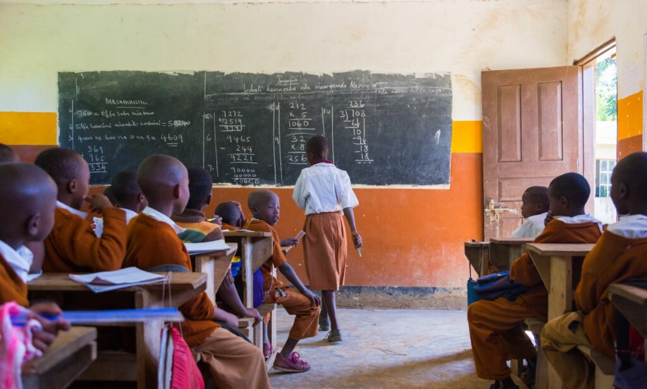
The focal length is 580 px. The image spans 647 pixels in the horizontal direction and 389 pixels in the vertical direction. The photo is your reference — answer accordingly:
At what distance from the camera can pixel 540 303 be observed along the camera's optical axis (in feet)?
8.90

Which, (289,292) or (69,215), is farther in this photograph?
(289,292)

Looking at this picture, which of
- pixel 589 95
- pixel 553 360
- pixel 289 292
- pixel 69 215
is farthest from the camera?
pixel 589 95

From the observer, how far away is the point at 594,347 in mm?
2113

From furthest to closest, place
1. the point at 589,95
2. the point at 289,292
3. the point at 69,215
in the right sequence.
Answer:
the point at 589,95 → the point at 289,292 → the point at 69,215

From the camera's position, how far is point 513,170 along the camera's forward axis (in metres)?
5.40

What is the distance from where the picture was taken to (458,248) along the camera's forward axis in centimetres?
560

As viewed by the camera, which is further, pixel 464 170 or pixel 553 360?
pixel 464 170

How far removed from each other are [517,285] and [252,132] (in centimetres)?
356

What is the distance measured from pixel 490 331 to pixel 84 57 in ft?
16.0

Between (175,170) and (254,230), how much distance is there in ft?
4.35

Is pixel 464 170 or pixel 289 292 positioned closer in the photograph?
pixel 289 292

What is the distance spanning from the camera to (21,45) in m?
5.85

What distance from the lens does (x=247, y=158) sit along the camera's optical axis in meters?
5.73

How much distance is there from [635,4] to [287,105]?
305 cm

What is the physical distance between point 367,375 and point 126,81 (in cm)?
394

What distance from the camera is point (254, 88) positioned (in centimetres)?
572

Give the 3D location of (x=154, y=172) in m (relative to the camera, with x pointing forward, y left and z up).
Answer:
(2.07, 0.60, 0.08)

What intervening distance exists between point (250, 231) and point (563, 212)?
1546 millimetres

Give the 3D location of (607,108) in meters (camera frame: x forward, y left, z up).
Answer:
(13.31, -6.50, 1.96)

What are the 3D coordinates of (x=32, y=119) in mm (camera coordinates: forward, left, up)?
(5820, 2912, 749)

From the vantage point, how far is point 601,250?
1948 mm

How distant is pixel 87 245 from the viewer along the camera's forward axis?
5.97 feet
